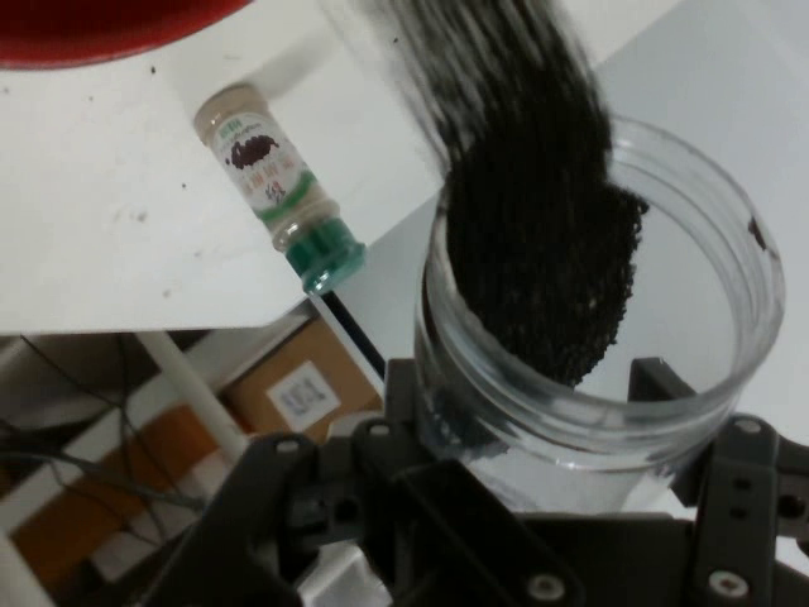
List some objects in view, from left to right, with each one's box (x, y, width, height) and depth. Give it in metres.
1. red bowl: [0, 0, 249, 68]; 0.181 m
2. brown cardboard box: [224, 319, 158, 124]; 1.381 m

